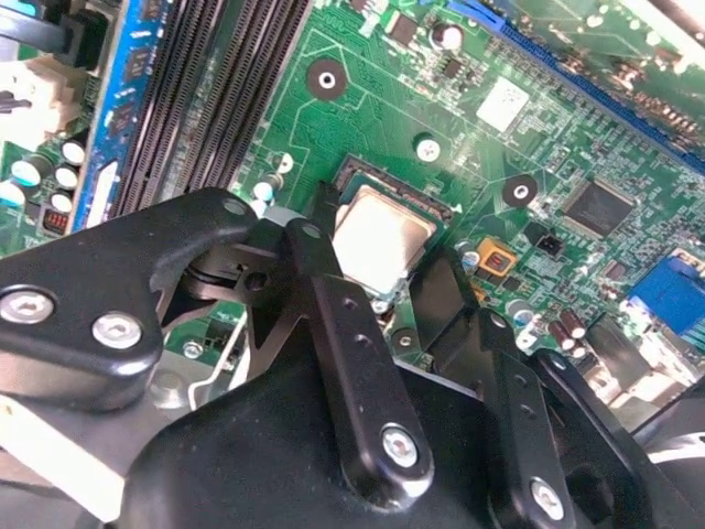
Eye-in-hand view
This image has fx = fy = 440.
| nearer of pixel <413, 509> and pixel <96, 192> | pixel <413, 509> |
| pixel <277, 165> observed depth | 14.2 centimetres |
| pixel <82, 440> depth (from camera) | 5.8 centimetres |
